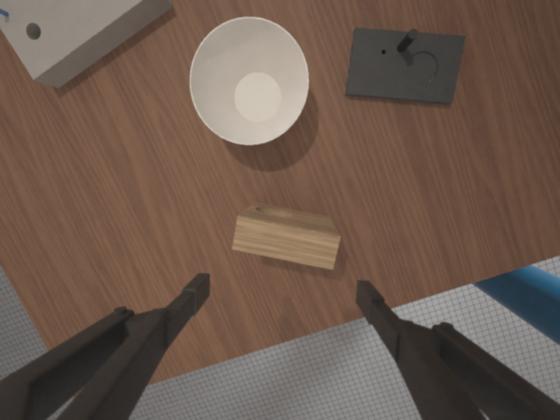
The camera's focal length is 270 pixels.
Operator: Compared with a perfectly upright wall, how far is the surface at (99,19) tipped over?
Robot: 90 degrees.
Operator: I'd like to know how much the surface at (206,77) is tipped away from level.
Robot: 65 degrees.
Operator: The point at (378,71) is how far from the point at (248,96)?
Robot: 6 inches.
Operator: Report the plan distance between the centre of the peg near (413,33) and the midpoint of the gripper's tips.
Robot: 9 inches.
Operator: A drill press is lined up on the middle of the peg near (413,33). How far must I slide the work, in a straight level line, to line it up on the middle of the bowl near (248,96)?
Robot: 7 inches.
